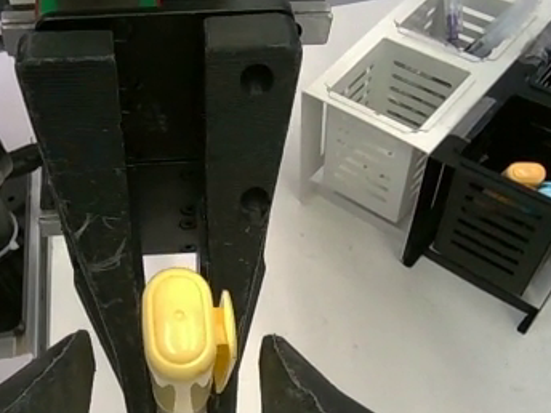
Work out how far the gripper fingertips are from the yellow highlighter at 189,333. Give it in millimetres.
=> 31 millimetres
